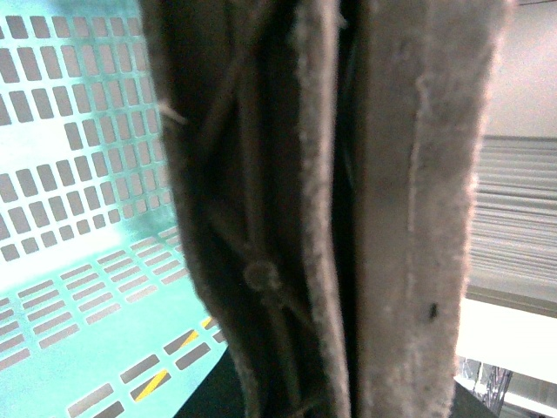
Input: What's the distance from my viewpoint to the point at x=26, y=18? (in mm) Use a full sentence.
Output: The distance between the lens and the point at x=26, y=18 is 227mm.
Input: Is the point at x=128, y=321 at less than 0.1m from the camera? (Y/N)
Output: N.
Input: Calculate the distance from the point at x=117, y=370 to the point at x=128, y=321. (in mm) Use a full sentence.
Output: The direct distance between the point at x=117, y=370 and the point at x=128, y=321 works out to 39mm.
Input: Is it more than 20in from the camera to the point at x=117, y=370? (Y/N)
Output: N.
